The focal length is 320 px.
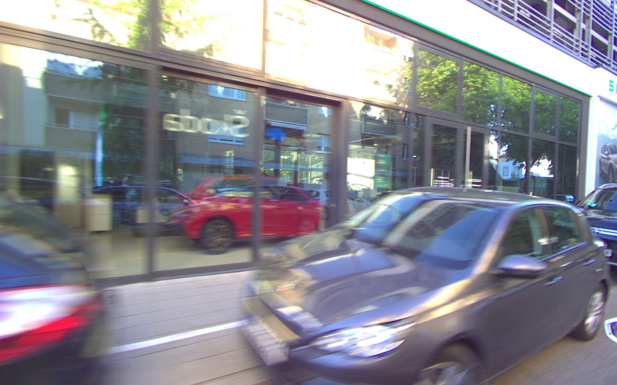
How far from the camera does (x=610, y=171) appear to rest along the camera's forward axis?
1300 cm

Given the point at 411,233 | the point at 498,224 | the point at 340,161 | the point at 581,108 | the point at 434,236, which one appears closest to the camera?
the point at 498,224

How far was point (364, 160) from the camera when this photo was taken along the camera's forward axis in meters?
25.4

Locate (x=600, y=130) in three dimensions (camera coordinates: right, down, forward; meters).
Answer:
(11.17, -2.27, 12.22)

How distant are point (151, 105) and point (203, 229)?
127 inches

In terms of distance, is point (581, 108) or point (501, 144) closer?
point (581, 108)

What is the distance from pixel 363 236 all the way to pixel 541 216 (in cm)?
163

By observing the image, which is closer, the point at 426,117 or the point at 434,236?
the point at 434,236

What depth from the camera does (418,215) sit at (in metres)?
3.98

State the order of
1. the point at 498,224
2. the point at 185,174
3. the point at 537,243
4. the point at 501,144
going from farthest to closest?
the point at 501,144 > the point at 185,174 > the point at 537,243 > the point at 498,224

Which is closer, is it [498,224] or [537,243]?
[498,224]

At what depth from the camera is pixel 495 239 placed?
94.1 inches

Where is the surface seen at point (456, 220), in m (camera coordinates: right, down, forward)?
(2.05, 0.37, 4.42)

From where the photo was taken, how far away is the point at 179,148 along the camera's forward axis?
741 inches

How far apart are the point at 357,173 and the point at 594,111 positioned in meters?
15.3

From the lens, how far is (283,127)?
23.8 meters

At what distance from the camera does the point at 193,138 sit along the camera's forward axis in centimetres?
1925

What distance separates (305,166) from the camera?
74.6 feet

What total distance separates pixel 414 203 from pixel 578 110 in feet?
38.8

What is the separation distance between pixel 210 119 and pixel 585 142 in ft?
60.5

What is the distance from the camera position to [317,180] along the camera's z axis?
2423 centimetres

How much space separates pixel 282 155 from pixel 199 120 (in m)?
5.78

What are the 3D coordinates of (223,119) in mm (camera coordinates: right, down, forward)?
(-5421, -4432, 20333)
